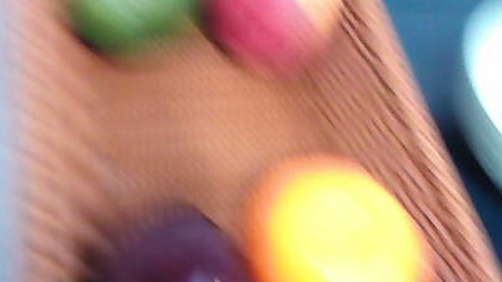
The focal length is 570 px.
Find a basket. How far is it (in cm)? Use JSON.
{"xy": [123, 139], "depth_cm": 31.5}
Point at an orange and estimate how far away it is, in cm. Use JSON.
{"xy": [337, 255], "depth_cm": 23.6}
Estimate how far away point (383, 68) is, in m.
0.307
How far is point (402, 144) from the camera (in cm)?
29.1
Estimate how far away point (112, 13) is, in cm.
30.1
